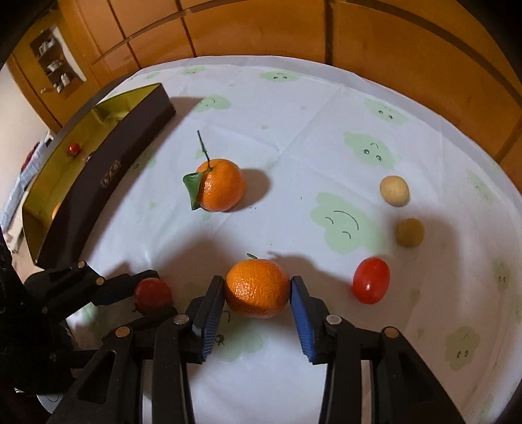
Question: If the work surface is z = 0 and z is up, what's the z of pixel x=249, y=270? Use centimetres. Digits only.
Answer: 3.5

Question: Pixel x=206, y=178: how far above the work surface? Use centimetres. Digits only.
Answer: 3.3

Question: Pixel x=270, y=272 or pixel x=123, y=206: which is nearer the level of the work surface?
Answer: pixel x=123, y=206

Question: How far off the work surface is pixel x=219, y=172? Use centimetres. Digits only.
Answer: 3.3

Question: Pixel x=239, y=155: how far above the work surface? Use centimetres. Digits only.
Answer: 0.0

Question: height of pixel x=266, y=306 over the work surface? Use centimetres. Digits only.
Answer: 3.1

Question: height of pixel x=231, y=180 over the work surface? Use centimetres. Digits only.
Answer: 2.8

